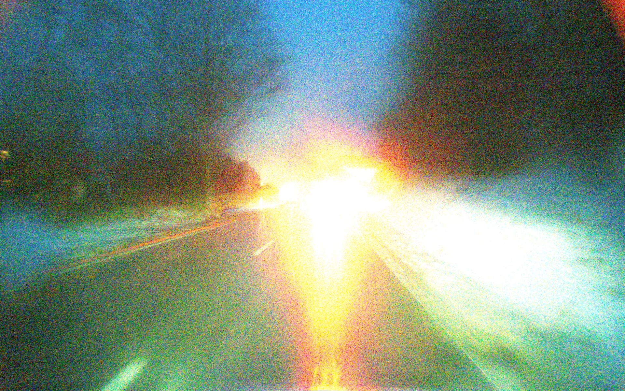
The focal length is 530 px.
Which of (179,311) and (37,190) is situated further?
(37,190)

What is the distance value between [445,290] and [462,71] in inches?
604

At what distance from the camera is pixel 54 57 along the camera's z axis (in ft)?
51.5

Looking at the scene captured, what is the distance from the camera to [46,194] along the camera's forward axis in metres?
16.2

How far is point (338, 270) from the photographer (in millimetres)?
10574

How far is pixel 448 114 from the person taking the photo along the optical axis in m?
29.0

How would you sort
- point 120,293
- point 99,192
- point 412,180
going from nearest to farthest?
point 120,293, point 99,192, point 412,180

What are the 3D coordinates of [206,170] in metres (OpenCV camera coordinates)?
(-6.62, -1.24, 31.38)

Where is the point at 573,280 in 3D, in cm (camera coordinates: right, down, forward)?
(393, 129, 808)

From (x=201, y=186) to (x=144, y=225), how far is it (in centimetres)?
1113

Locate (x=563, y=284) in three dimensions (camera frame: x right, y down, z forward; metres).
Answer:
(3.80, 1.36, 8.11)

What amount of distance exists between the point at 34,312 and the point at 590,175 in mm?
10919

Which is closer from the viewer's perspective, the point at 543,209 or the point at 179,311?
the point at 179,311

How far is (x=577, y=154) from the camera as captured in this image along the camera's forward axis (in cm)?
1342

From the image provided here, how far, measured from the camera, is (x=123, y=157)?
2265cm

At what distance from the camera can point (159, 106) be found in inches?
1042

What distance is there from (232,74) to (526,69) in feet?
50.3

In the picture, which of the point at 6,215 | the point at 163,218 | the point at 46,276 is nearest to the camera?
the point at 46,276

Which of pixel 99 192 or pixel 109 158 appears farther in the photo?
pixel 109 158

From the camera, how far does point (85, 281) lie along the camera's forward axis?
8702 mm

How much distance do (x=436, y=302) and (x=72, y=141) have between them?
46.1 feet

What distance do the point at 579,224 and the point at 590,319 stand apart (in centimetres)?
369

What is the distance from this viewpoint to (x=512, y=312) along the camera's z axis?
6.94 metres
